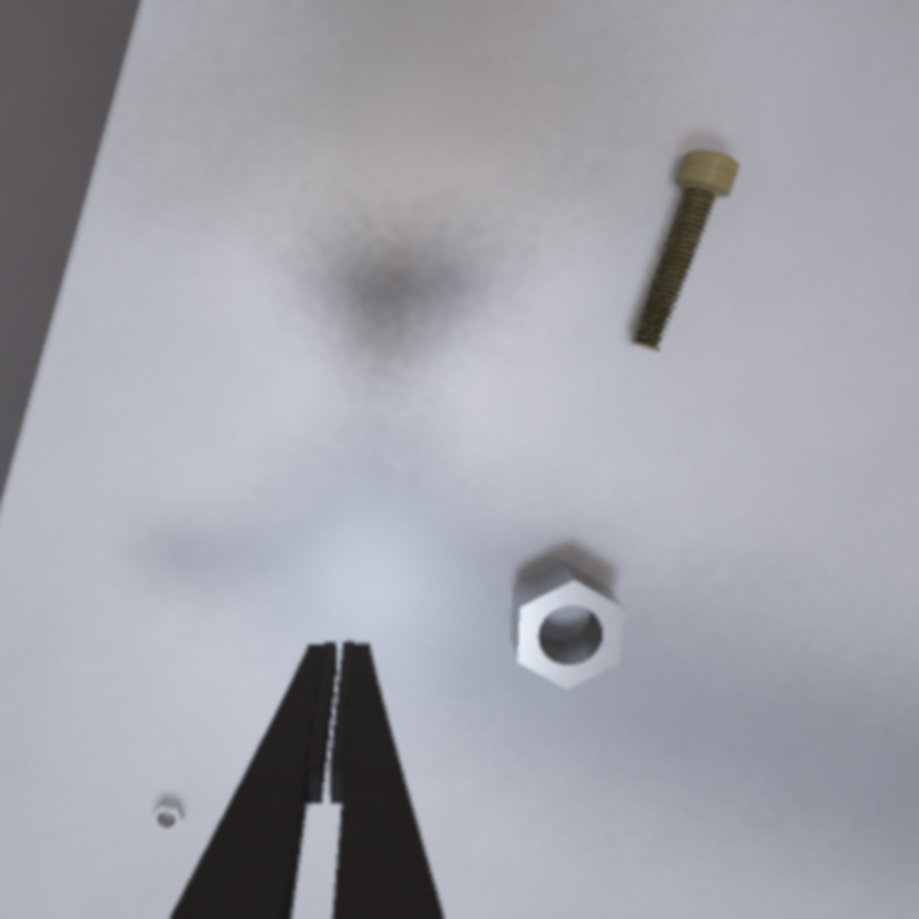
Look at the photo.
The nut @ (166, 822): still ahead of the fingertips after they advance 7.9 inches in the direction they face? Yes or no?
no

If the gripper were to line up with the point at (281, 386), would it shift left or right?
Left, no doubt.

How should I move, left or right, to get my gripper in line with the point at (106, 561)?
Should be left.

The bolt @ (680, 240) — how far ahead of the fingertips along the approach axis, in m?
0.086 metres along the approach axis.

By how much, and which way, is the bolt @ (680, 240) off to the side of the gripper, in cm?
From here, 9.4 centimetres to the right.

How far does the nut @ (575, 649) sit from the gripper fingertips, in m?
Approximately 0.121 metres.

